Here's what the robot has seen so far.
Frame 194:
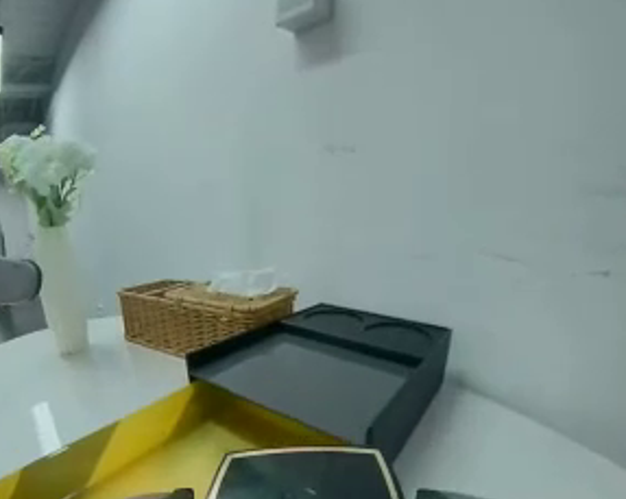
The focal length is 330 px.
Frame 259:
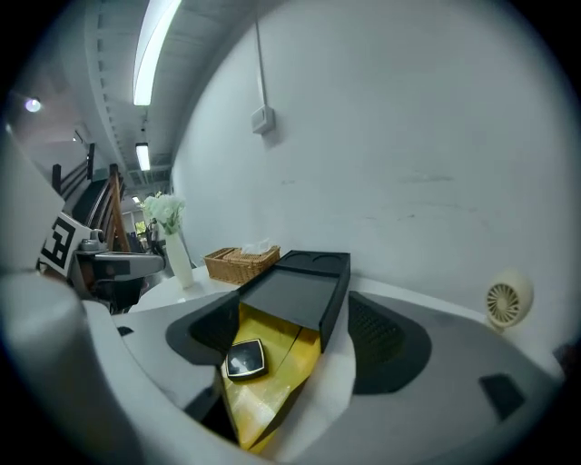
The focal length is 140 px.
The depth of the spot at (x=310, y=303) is 0.24 meters.
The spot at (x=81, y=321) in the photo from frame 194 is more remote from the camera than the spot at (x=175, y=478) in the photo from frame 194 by 0.27 meters.
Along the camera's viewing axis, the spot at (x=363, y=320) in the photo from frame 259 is 0.06 meters out.
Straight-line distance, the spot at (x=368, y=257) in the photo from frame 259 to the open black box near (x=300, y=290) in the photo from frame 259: 0.22 meters.
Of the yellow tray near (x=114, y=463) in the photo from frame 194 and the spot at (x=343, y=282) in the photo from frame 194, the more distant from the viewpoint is the spot at (x=343, y=282) in the photo from frame 194.
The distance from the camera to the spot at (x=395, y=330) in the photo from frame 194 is 0.40 meters.
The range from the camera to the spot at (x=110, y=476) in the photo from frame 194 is 0.21 meters.
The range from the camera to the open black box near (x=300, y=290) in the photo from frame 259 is 0.28 meters.
